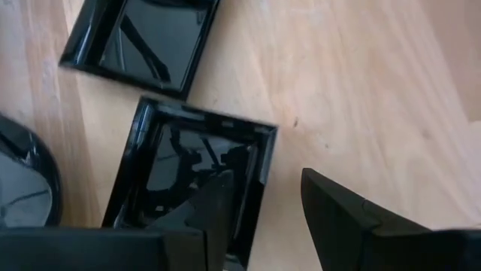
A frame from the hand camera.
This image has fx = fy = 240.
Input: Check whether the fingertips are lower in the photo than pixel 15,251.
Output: No.
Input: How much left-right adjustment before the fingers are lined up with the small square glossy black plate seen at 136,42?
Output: 6.2 cm to the left, approximately.
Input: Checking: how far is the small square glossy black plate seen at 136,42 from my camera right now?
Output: Close to 11.7 cm.
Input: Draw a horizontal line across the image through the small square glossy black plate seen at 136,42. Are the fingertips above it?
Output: No.
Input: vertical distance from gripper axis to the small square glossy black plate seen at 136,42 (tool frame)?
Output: Move 5.7 cm up.
